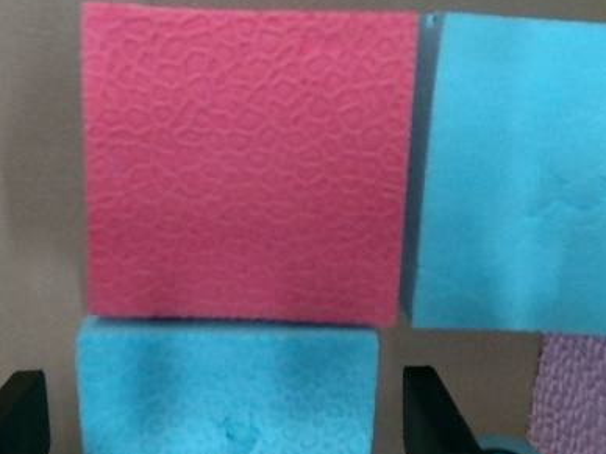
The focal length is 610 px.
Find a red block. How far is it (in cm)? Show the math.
Pixel: (247, 133)
Opposite edges: (87, 159), (407, 170)
Size in the image = √((407 − 87)² + (170 − 159)²) = 320 px
True size ≈ 5.8 cm
Depth = focal length × true size ÷ size in the image = 610 × 5.8 ÷ 320 = 11.1 cm
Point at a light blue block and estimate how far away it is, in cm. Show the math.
Pixel: (577, 144)
Opposite edges: (570, 331), (588, 24)
Size in the image = √((588 − 570)² + (331 − 24)²) = 308 px
True size ≈ 5.8 cm
Depth = focal length × true size ÷ size in the image = 610 × 5.8 ÷ 308 = 11.5 cm
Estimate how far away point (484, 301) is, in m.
0.115
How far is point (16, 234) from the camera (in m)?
0.174
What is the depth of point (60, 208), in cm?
17.3
